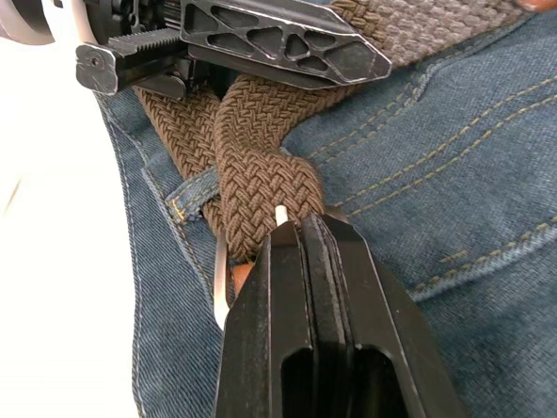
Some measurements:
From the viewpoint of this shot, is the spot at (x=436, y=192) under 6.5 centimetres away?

no

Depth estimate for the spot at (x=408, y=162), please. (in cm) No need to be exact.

about 11 centimetres

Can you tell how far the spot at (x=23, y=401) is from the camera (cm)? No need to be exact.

about 16 centimetres

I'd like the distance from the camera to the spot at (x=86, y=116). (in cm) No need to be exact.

about 24 centimetres

